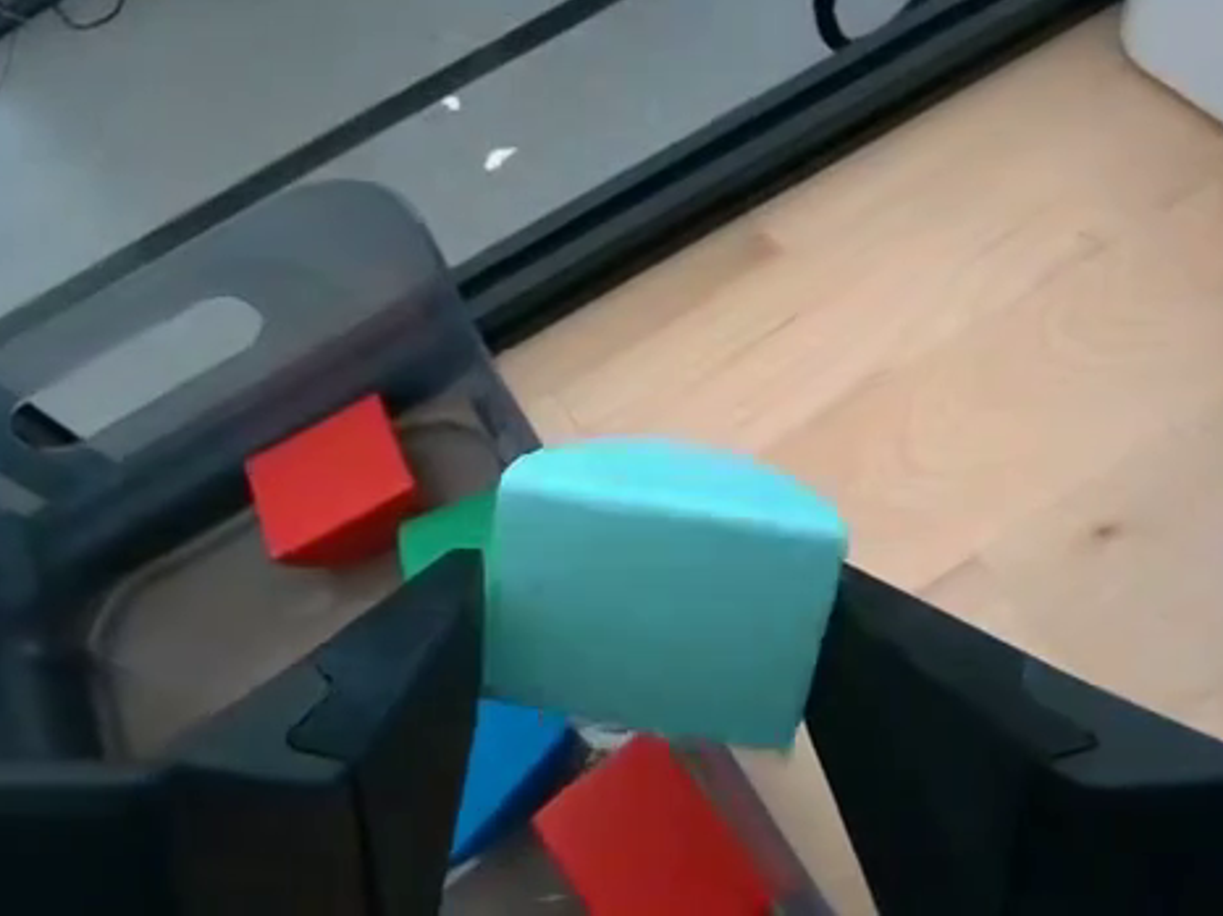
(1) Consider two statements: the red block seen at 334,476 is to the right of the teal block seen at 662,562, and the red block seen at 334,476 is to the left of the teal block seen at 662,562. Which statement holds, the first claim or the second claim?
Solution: the second claim
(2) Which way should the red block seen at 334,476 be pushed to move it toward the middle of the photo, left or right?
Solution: right
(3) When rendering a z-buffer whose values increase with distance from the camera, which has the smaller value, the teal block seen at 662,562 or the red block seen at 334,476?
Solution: the teal block
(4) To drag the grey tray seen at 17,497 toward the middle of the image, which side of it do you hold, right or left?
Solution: right
